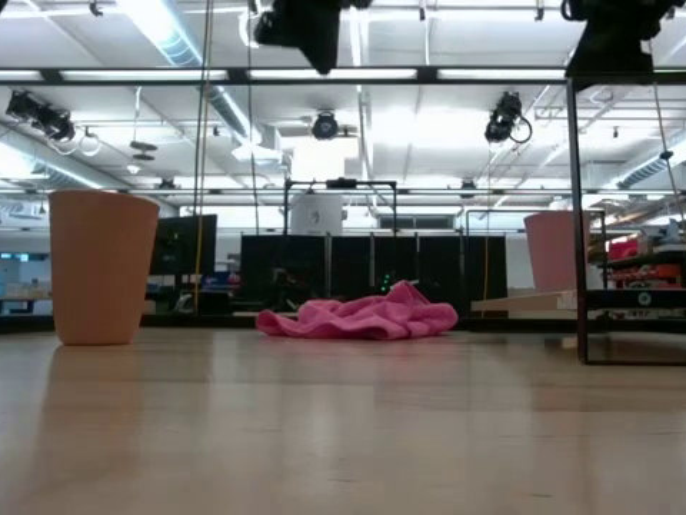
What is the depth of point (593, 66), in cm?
53.0
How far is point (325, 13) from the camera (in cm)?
41.3
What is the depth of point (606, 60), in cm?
52.6
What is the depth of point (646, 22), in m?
0.506
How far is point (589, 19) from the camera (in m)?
0.498
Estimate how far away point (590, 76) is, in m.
0.526
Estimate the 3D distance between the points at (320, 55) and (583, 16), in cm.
34.5
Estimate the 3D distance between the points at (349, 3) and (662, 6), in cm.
32.7
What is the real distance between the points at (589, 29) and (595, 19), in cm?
1.1
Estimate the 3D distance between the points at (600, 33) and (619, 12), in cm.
2.8
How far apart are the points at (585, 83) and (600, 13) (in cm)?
7.0
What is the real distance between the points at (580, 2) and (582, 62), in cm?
10.2
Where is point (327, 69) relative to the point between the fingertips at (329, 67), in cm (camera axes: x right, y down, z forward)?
-0.2, -0.1, 0.6
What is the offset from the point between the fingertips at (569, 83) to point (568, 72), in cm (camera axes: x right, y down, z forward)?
-0.7, -0.8, -1.3
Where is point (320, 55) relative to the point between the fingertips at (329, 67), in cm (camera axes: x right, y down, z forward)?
-0.8, -1.4, 0.5
